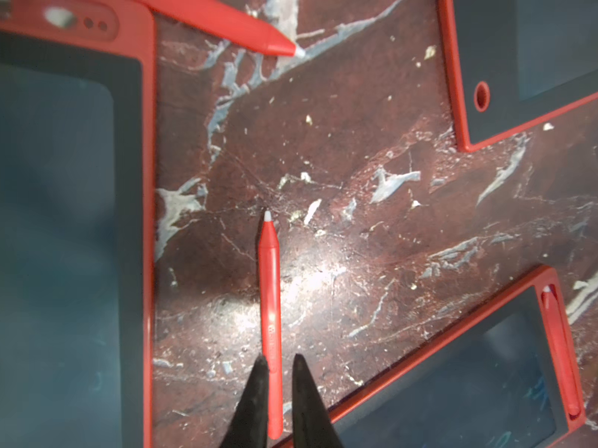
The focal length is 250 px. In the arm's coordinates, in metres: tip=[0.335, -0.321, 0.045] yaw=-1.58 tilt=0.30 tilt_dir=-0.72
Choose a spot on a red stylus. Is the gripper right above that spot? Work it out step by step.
Red stylus: at (268, 248)
Spot straight below the gripper: (269, 327)
Error right in the image ~ 0.000 m
Error up in the image ~ 0.037 m
Image right, in the arm's axes = (cos(yaw), sin(yaw)) = (cos(-1.58), sin(-1.58)) = (-0.009, -1.000)
Image up, in the arm's axes = (-sin(yaw), cos(yaw)) = (1.000, -0.009)
Move = error right * image right + error up * image up = 0.000 * (-0.009, -1.000) + 0.037 * (1.000, -0.009) = (0.037, 0.000) m
Target = tip + move = (0.335, -0.321) + (0.037, 0.000) = (0.372, -0.321) m
Distance to move = sqrt(0.037**2 + 0.000**2) = 0.037 m
Lined up (within 0.02 m)? 0.037 >= 0.02, so no
